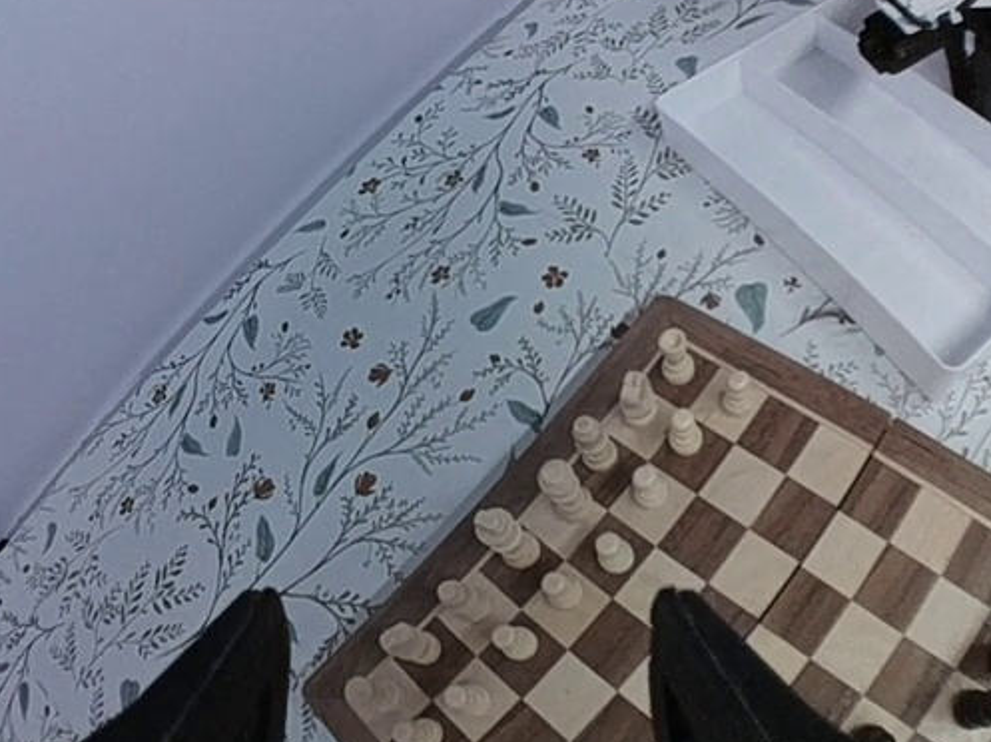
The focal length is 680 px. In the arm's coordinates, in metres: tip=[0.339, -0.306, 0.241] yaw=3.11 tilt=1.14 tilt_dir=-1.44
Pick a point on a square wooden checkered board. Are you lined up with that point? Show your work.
Square wooden checkered board: pixel (858, 549)
Spot straight below the gripper: (631, 691)
Gap right in the image ~ 0.107 m
Gap up in the image ~ 0.045 m
Image right, in the arm's axes = (cos(yaw), sin(yaw)) = (cos(3.11), sin(3.11)) = (-1.000, 0.032)
Image up, in the arm's axes = (-sin(yaw), cos(yaw)) = (-0.032, -1.000)
Move = gap right * image right + gap up * image up = 0.107 * (-1.000, 0.032) + 0.045 * (-0.032, -1.000) = (-0.108, -0.042) m
Target = tip + move = (0.339, -0.306) + (-0.108, -0.042) = (0.231, -0.348) m
Length of the move = sqrt((-0.108)**2 + (-0.042)**2) = 0.116 m
Lined up (within 0.02 m)? 0.116 >= 0.02, so no
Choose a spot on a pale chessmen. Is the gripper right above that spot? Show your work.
Pale chessmen: pixel (676, 360)
Spot straight below the gripper: (631, 691)
Gap right in the image ~ 0.039 m
Gap up in the image ~ 0.153 m
Image right, in the arm's axes = (cos(yaw), sin(yaw)) = (cos(3.11), sin(3.11)) = (-1.000, 0.032)
Image up, in the arm's axes = (-sin(yaw), cos(yaw)) = (-0.032, -1.000)
Move = gap right * image right + gap up * image up = 0.039 * (-1.000, 0.032) + 0.153 * (-0.032, -1.000) = (-0.044, -0.152) m
Target = tip + move = (0.339, -0.306) + (-0.044, -0.152) = (0.295, -0.458) m
Length of the move = sqrt((-0.044)**2 + (-0.152)**2) = 0.158 m
Lined up (within 0.02 m)? 0.158 >= 0.02, so no
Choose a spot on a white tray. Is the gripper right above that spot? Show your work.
White tray: pixel (934, 218)
Spot straight below the gripper: (631, 691)
Gap right in the image ~ 0.210 m
Gap up in the image ~ 0.216 m
Image right, in the arm's axes = (cos(yaw), sin(yaw)) = (cos(3.11), sin(3.11)) = (-1.000, 0.032)
Image up, in the arm's axes = (-sin(yaw), cos(yaw)) = (-0.032, -1.000)
Move = gap right * image right + gap up * image up = 0.210 * (-1.000, 0.032) + 0.216 * (-0.032, -1.000) = (-0.217, -0.209) m
Target = tip + move = (0.339, -0.306) + (-0.217, -0.209) = (0.122, -0.515) m
Length of the move = sqrt((-0.217)**2 + (-0.209)**2) = 0.301 m
Lined up (within 0.02 m)? 0.301 >= 0.02, so no
